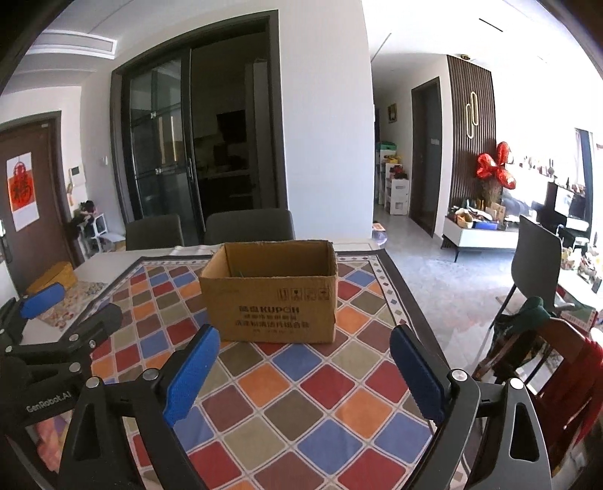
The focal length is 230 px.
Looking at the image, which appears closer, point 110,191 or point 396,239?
point 110,191

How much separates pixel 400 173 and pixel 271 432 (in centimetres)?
386.4

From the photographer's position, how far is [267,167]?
159.3cm

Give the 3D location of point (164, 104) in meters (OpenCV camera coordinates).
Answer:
(-1.131, -1.250, 1.300)

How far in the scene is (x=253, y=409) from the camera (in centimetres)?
29.4

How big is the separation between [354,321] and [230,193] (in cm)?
294.5

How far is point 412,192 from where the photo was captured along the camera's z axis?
10.671 feet

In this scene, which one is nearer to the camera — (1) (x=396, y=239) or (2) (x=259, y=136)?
(2) (x=259, y=136)

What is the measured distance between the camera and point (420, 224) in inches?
123.66

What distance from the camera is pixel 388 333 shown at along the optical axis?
426mm

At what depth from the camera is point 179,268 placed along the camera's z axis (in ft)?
2.341

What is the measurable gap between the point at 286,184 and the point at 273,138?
13.19 inches

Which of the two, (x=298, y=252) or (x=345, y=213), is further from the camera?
(x=345, y=213)

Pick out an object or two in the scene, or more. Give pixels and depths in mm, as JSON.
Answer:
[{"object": "multicoloured diamond-patterned tablecloth", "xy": [302, 407], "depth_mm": 300}]

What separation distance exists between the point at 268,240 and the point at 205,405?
0.671 metres

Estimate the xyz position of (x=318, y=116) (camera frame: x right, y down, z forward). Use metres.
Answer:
(0.087, -0.915, 1.282)

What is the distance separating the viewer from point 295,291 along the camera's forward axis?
0.356 m

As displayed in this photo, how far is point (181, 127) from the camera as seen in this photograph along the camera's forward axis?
1.412 m
